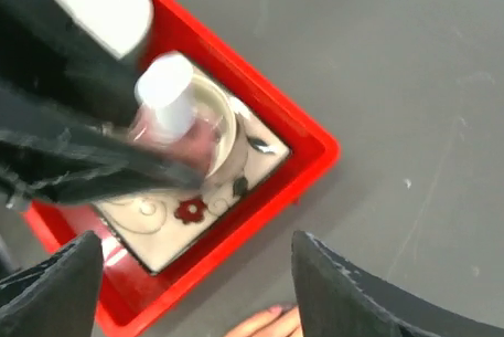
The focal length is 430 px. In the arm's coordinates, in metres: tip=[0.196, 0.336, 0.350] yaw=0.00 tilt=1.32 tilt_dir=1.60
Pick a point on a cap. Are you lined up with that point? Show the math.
Cap: pixel (162, 88)
Spot straight below the gripper: (237, 335)
Gap right in the picture ≈ -0.010 m
Gap up in the picture ≈ 0.047 m
Picture right, in the arm's axes = (cos(yaw), sin(yaw)) = (cos(0.00), sin(0.00)) = (1.000, 0.000)
Picture up, in the arm's axes = (-sin(yaw), cos(yaw)) = (0.000, 1.000)
Move = gap right × picture right + gap up × picture up = -0.010 × (1.000, 0.000) + 0.047 × (0.000, 1.000) = (-0.010, 0.047) m
New position = tip + move = (0.196, 0.336) + (-0.010, 0.047) = (0.186, 0.383) m
Distance to move = √((-0.010)² + 0.047²) = 0.048 m
Lined up (within 0.02 m)? 0.048 ≥ 0.02, so no
